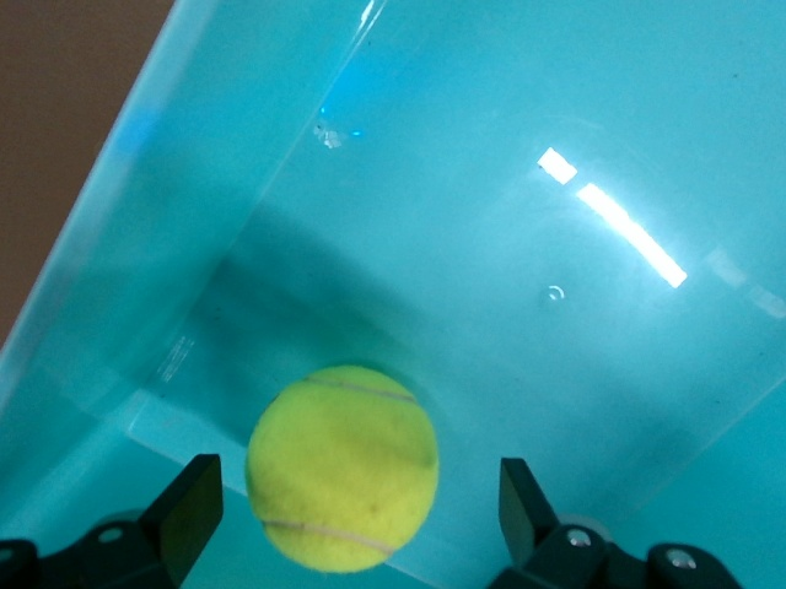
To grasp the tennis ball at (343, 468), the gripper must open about 69mm.
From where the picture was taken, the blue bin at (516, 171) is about 166mm away.
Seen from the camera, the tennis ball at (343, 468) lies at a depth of 157mm.
